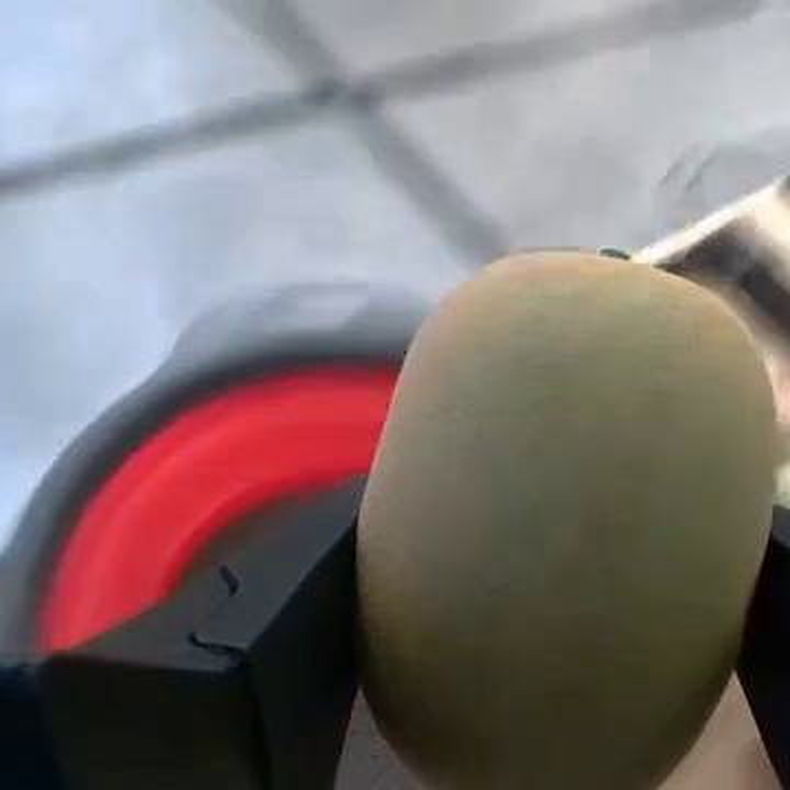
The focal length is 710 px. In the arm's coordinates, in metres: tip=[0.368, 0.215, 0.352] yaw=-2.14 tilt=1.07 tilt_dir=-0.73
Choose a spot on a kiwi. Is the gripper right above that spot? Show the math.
Kiwi: at (569, 518)
Spot straight below the gripper: (544, 524)
Error right in the image ≈ -0.008 m, after correcting for the viewing angle (in raw pixels, the point is right of the landing spot)
Error up in the image ≈ -0.017 m
Image right, in the arm's axes = (cos(yaw), sin(yaw)) = (cos(-2.14), sin(-2.14)) = (-0.539, -0.842)
Image up, in the arm's axes = (-sin(yaw), cos(yaw)) = (0.842, -0.539)
Move = error right * image right + error up * image up = -0.008 * (-0.539, -0.842) + (-0.017) * (0.842, -0.539) = (-0.010, 0.016) m
New position = tip + move = (0.368, 0.215) + (-0.010, 0.016) = (0.358, 0.231) m
Length of the move = sqrt((-0.010)^2 + 0.016^2) = 0.019 m
Lined up (within 0.02 m)? 0.019 < 0.02, so yes
